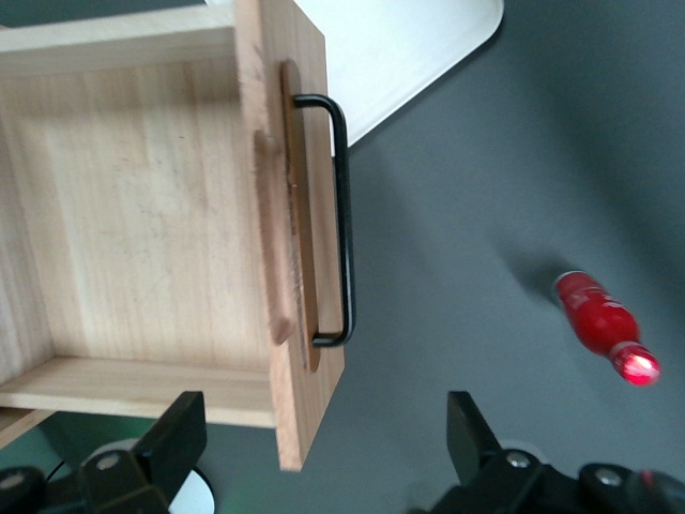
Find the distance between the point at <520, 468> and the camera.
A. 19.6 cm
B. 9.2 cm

B

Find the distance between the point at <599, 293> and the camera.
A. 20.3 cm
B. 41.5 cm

B

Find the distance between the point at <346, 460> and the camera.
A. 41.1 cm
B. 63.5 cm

B

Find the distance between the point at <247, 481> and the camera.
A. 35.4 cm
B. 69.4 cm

B

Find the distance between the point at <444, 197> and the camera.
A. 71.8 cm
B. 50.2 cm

B

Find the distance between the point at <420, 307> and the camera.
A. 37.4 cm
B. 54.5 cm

B

